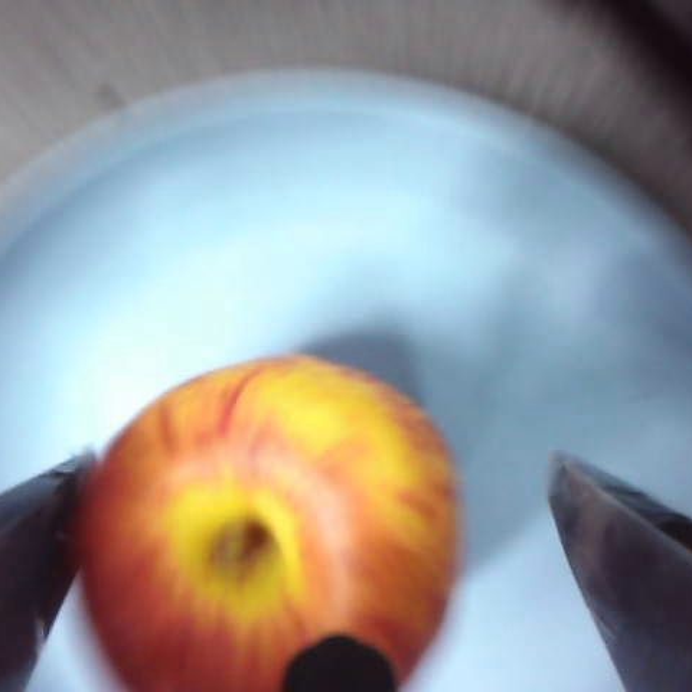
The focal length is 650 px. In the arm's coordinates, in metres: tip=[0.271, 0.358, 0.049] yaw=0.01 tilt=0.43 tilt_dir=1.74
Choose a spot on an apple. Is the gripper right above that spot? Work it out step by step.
Apple: pixel (267, 526)
Spot straight below the gripper: (333, 500)
Offset right in the image ≈ -0.008 m
Offset up in the image ≈ 0.001 m
Image right, in the arm's axes = (cos(yaw), sin(yaw)) = (cos(0.01), sin(0.01)) = (1.000, 0.010)
Image up, in the arm's axes = (-sin(yaw), cos(yaw)) = (-0.010, 1.000)
Move = offset right × image right + offset up × image up = -0.008 × (1.000, 0.010) + 0.001 × (-0.010, 1.000) = (-0.008, 0.001) m
Goal = tip + move = (0.271, 0.358) + (-0.008, 0.001) = (0.263, 0.359) m
Length of the move = √((-0.008)² + 0.001²) = 0.008 m
Lined up (within 0.02 m)? 0.008 < 0.02, so yes
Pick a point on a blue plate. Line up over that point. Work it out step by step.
Blue plate: pixel (434, 229)
Spot straight below the gripper: (333, 500)
Offset right in the image ≈ 0.022 m
Offset up in the image ≈ 0.059 m
Image right, in the arm's axes = (cos(yaw), sin(yaw)) = (cos(0.01), sin(0.01)) = (1.000, 0.010)
Image up, in the arm's axes = (-sin(yaw), cos(yaw)) = (-0.010, 1.000)
Move = offset right × image right + offset up × image up = 0.022 × (1.000, 0.010) + 0.059 × (-0.010, 1.000) = (0.021, 0.059) m
Goal = tip + move = (0.271, 0.358) + (0.021, 0.059) = (0.292, 0.417) m
Length of the move = √(0.021² + 0.059²) = 0.063 m
Already lined up (within 0.02 m)? 0.063 ≥ 0.02, so no
